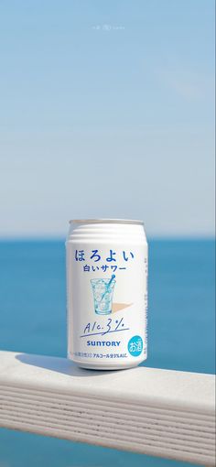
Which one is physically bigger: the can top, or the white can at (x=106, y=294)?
the white can
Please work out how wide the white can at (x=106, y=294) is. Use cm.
I'd estimate 6.4 cm.
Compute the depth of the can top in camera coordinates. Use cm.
It's about 72.4 cm away.
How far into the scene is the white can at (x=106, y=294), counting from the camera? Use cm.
That's 72.1 cm.
